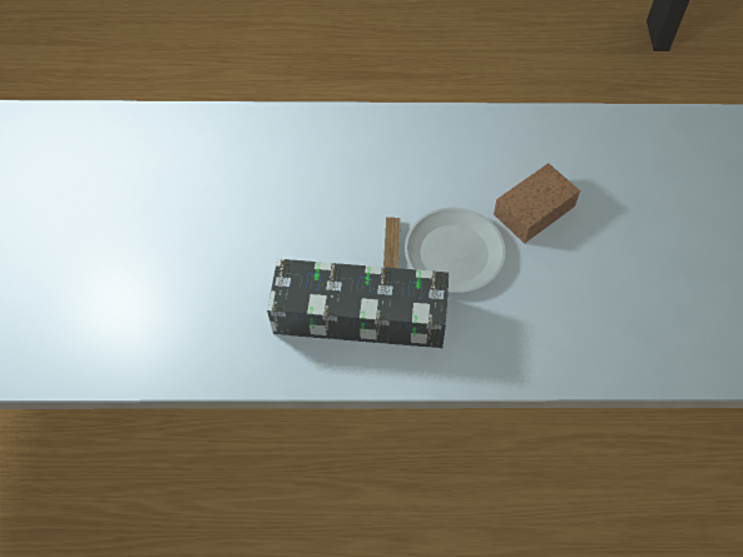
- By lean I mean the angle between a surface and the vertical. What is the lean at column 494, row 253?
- About 60 degrees
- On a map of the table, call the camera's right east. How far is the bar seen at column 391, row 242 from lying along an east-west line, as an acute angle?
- About 87 degrees
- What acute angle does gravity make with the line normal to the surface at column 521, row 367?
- About 0 degrees
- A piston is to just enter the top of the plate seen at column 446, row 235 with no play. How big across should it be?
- About 147 mm
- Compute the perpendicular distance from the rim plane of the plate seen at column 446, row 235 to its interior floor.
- About 13 mm
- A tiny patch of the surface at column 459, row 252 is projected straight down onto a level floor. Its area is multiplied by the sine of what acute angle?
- About 90 degrees
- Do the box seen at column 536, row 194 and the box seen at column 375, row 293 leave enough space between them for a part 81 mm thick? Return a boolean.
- True
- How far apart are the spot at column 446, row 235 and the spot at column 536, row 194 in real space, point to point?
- About 155 mm
